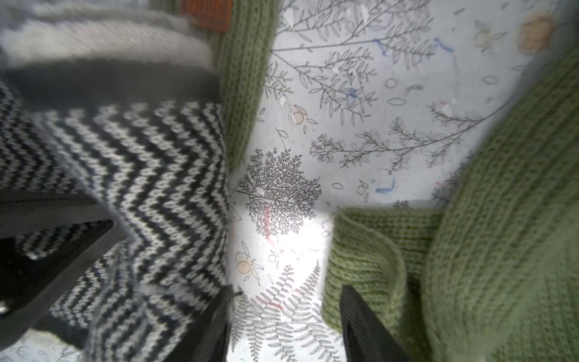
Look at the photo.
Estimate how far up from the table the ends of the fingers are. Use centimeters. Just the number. 6.0
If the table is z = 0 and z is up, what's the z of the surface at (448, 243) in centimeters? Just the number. 2.3
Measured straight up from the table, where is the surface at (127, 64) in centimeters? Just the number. 6.5
